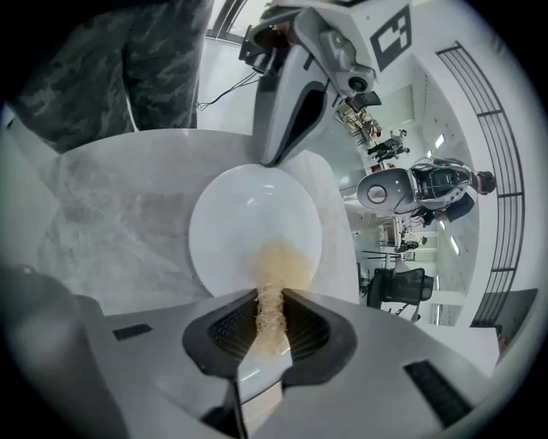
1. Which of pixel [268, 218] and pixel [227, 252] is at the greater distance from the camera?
pixel [268, 218]
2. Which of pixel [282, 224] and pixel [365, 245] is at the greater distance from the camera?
pixel [365, 245]
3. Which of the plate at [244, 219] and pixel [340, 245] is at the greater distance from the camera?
pixel [340, 245]
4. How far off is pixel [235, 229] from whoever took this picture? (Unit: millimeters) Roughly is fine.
~128 millimetres
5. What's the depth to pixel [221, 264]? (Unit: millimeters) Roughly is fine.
~117 millimetres
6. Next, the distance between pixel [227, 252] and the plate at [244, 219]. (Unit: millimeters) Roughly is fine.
~38 millimetres
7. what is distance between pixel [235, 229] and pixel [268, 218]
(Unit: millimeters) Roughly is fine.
~37 millimetres
